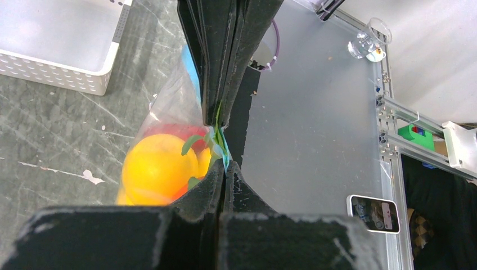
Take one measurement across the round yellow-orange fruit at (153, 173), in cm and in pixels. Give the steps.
Real size ≈ 7.4 cm
Endpoints: (130, 198), (184, 141)
Size in the image = sqrt((184 - 130)^2 + (198 - 141)^2) = 79 px
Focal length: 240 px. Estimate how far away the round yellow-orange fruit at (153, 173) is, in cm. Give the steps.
Distance = focal length * real size / size in the image = 240 * 7.4 / 79 = 22.5 cm
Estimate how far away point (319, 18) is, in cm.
73.8
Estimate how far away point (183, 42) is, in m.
0.517
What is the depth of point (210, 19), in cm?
10.4
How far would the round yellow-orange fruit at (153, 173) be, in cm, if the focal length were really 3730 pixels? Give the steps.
Distance = focal length * real size / size in the image = 3730 * 7.4 / 79 = 349.4 cm
